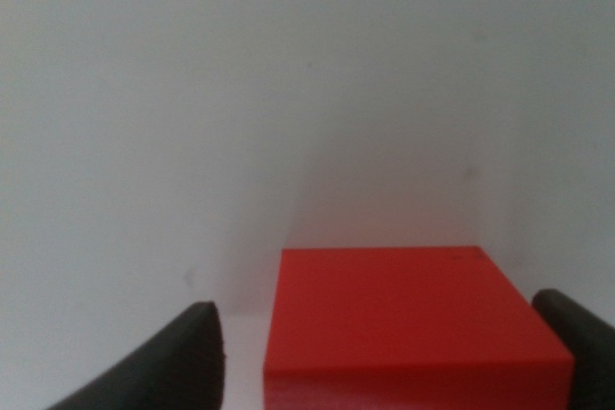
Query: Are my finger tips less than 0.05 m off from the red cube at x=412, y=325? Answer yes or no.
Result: yes
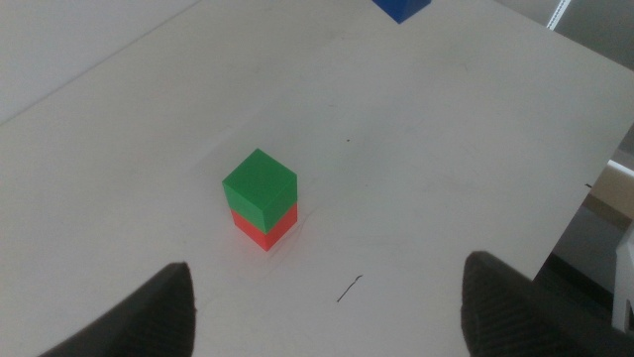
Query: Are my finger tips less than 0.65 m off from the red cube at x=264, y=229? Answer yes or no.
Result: yes
